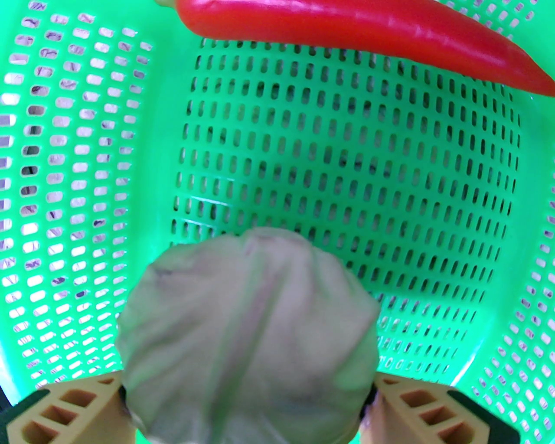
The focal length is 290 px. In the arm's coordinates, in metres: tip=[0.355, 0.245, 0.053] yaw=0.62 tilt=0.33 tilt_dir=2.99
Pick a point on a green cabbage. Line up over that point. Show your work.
Green cabbage: at (246, 337)
Going straight down, the gripper lands at: (279, 303)
Offset right in the image ≈ 0.002 m
Offset up in the image ≈ 0.028 m, after correcting for the viewing angle (in raw pixels, the point is below the landing spot)
Image right, in the arm's axes = (cos(yaw), sin(yaw)) = (cos(0.62), sin(0.62)) = (0.814, 0.581)
Image up, in the arm's axes = (-sin(yaw), cos(yaw)) = (-0.581, 0.814)
Move = offset right × image right + offset up × image up = 0.002 × (0.814, 0.581) + 0.028 × (-0.581, 0.814) = (-0.015, 0.024) m
Goal = tip + move = (0.355, 0.245) + (-0.015, 0.024) = (0.340, 0.269) m
Length of the move = √((-0.015)² + 0.024²) = 0.028 m
Lined up before moving (within 0.02 m)? 0.028 ≥ 0.02, so no
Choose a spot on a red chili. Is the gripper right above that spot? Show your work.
Red chili: at (347, 26)
Going straight down, the gripper lands at: (279, 303)
Offset right in the image ≈ 0.027 m
Offset up in the image ≈ 0.117 m
Image right, in the arm's axes = (cos(yaw), sin(yaw)) = (cos(0.62), sin(0.62)) = (0.814, 0.581)
Image up, in the arm's axes = (-sin(yaw), cos(yaw)) = (-0.581, 0.814)
Move = offset right × image right + offset up × image up = 0.027 × (0.814, 0.581) + 0.117 × (-0.581, 0.814) = (-0.046, 0.111) m
Goal = tip + move = (0.355, 0.245) + (-0.046, 0.111) = (0.309, 0.356) m
Length of the move = √((-0.046)² + 0.111²) = 0.120 m
Lined up (within 0.02 m)? 0.120 ≥ 0.02, so no
